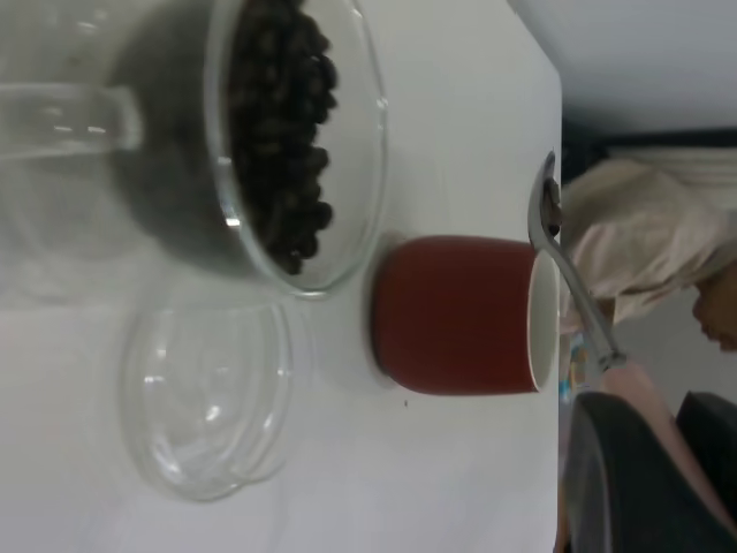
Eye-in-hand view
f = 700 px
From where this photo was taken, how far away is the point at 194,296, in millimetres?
It's roughly 260 millimetres from the lens.

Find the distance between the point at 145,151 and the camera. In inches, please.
The camera is 6.2 inches from the point at 145,151.

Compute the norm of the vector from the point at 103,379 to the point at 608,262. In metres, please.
Roughly 0.944 metres.

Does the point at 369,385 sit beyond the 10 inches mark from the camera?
yes

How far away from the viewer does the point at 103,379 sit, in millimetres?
I'd estimate 224 millimetres.

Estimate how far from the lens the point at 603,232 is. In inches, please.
Its depth is about 41.1 inches.

